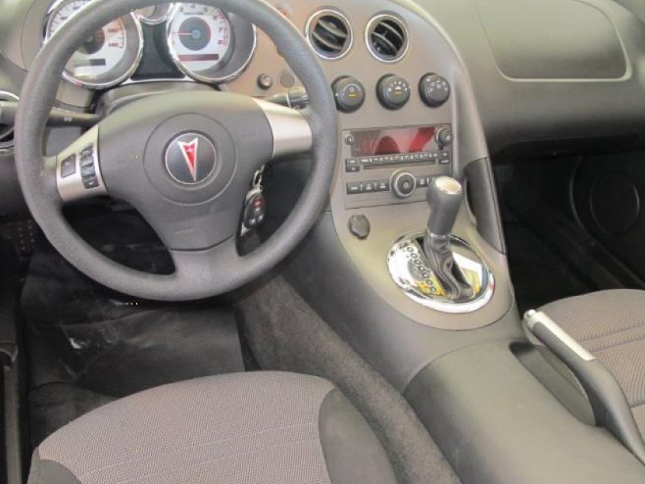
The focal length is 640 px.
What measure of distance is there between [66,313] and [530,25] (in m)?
1.37

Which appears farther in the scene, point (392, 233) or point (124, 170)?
point (392, 233)

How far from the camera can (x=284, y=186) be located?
135 cm

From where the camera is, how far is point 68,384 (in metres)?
1.58

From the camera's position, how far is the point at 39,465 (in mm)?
922

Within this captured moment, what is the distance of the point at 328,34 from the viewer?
50.5 inches

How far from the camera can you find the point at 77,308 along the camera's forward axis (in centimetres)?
159

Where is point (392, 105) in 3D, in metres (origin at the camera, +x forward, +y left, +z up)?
(1.28, -0.14, 0.27)

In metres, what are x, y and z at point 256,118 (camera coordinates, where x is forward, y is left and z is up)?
(0.96, 0.10, 0.18)

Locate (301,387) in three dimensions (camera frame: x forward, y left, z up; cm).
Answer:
(103, 3, -24)

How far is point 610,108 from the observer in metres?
1.68

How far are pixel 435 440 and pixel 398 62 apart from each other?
2.44 feet

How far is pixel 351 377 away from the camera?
124cm

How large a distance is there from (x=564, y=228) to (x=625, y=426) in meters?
1.34

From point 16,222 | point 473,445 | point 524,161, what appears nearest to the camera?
point 473,445

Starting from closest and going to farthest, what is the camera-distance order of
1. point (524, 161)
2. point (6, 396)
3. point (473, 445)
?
point (473, 445)
point (6, 396)
point (524, 161)

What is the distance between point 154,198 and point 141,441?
356 millimetres

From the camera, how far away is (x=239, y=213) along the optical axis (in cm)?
102

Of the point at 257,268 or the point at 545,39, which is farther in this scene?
the point at 545,39

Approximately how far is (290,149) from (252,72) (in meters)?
0.28

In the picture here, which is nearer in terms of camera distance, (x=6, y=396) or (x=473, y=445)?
(x=473, y=445)

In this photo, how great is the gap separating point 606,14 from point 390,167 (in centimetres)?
90

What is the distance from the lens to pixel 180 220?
3.14 ft
